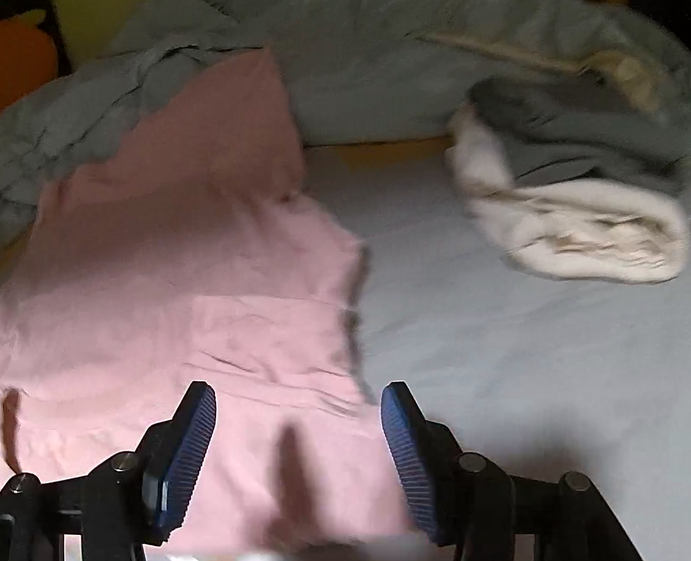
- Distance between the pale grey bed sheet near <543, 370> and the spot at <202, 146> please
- 0.408 meters
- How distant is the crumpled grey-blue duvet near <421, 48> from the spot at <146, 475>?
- 0.481 meters
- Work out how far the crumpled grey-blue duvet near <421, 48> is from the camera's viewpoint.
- 0.388 meters
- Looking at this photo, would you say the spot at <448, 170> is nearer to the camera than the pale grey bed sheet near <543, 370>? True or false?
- false
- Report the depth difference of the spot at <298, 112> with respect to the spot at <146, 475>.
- 0.325 meters
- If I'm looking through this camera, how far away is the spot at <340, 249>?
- 0.258 meters
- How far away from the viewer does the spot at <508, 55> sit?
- 0.371 meters
